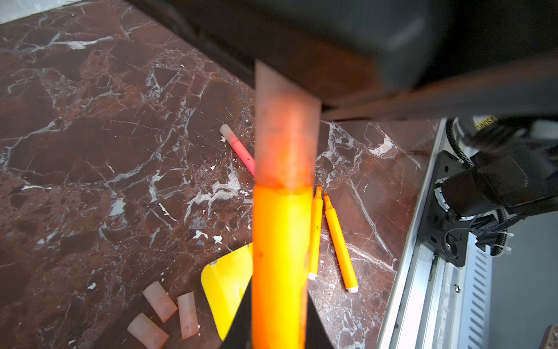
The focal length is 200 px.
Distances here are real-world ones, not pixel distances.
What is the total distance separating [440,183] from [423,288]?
0.169 metres

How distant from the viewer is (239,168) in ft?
0.957

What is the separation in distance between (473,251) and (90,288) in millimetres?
515

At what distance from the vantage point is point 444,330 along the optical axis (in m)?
0.250

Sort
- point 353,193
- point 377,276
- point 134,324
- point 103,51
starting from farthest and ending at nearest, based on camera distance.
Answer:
point 103,51
point 353,193
point 377,276
point 134,324

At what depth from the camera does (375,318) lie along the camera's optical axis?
9.57 inches

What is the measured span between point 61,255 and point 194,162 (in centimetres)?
16.4

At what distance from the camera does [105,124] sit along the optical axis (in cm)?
28.0

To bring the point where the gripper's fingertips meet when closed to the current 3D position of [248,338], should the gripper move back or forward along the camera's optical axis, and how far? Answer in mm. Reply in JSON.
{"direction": "back", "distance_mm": 35}

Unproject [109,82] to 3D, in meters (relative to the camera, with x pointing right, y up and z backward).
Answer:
(-0.269, 0.136, -0.311)

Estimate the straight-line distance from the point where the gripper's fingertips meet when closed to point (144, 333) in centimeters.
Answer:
18.0

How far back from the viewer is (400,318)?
9.78 inches

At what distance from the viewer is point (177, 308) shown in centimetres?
20.5

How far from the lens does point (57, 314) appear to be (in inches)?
7.40

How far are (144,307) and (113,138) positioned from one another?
0.210m

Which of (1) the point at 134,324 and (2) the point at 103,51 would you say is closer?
(1) the point at 134,324

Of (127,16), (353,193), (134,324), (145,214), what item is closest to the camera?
(134,324)

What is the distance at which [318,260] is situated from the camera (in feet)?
0.846

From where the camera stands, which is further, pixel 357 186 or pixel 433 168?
pixel 433 168

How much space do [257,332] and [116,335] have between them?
22.7cm

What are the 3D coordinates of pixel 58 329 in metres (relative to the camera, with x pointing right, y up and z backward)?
(-0.206, -0.137, -0.184)

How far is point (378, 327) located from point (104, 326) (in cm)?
29.8

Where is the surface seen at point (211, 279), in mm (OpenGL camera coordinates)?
(-69, -103, -205)

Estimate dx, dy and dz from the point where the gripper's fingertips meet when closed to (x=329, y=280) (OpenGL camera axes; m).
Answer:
(0.066, -0.076, -0.156)

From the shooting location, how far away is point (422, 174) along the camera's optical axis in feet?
1.188

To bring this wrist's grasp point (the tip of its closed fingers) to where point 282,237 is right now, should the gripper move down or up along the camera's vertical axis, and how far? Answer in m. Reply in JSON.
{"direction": "up", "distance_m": 0.035}

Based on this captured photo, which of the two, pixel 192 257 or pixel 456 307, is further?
pixel 456 307
